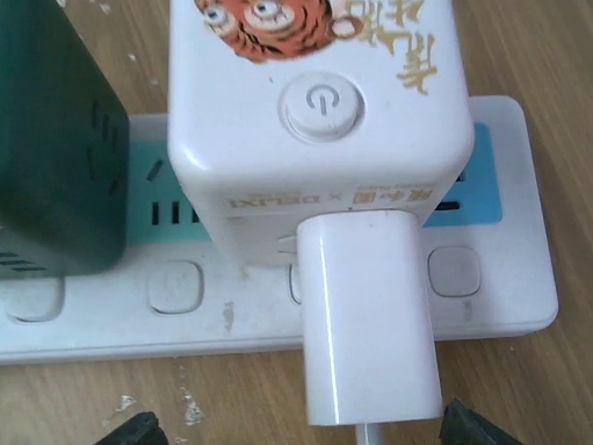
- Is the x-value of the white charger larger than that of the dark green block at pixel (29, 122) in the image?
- Yes.
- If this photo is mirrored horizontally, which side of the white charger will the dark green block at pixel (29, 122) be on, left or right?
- Right.
